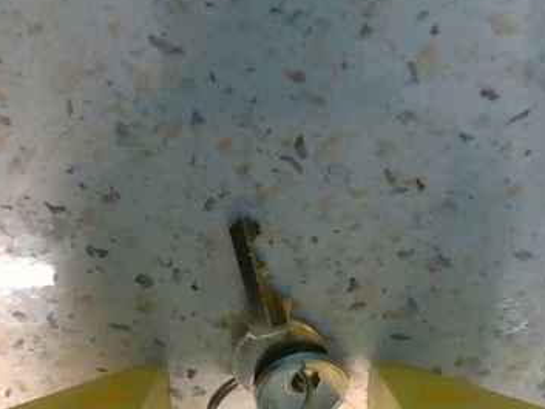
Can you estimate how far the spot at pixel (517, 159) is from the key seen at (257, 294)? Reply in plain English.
A straight line from the key seen at (257, 294) to the spot at pixel (517, 159) would be 3.9cm long.

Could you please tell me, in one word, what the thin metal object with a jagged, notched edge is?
Key

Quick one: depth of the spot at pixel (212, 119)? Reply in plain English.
From the look of it, the spot at pixel (212, 119) is 7.6cm from the camera.

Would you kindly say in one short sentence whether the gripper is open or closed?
The gripper is open.

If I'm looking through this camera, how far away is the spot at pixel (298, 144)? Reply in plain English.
The distance between the lens and the spot at pixel (298, 144) is 7.8cm.

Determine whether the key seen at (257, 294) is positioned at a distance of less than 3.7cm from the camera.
no

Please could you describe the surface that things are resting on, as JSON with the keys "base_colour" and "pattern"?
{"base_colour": "pale grey", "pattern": "speckled with brown, tan and dark grey flecks"}

